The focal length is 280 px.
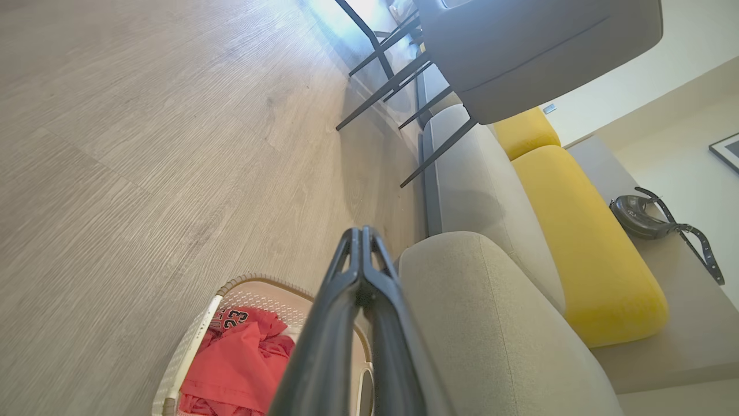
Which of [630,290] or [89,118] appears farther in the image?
[630,290]

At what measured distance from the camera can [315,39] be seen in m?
1.305

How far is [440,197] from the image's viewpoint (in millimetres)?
1220

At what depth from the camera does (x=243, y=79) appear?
2.661 ft

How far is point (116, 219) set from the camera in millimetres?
433

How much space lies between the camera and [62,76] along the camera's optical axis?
0.465 meters

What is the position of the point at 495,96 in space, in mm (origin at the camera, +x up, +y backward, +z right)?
(336, -927, 422)

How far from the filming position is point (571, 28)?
725mm

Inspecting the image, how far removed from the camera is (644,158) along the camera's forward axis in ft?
6.560

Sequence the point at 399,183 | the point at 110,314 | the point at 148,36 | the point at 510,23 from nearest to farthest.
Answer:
the point at 110,314 < the point at 148,36 < the point at 510,23 < the point at 399,183

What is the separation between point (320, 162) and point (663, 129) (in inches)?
103.98

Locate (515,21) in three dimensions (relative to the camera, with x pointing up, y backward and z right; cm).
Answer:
(47.9, -75.3, 40.2)

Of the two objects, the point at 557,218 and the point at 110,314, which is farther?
the point at 557,218

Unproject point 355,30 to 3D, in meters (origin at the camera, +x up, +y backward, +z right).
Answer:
(1.098, -1.840, -0.077)

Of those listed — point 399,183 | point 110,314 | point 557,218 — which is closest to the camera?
point 110,314

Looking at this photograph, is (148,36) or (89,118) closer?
(89,118)

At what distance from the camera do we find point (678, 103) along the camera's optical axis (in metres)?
1.873

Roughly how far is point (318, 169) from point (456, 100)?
1195mm

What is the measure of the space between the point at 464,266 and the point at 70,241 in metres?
0.681

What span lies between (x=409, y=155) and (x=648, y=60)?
2.228 meters

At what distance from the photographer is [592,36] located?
729mm

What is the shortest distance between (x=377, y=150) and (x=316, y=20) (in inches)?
30.71

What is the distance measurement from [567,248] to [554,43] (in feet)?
3.286
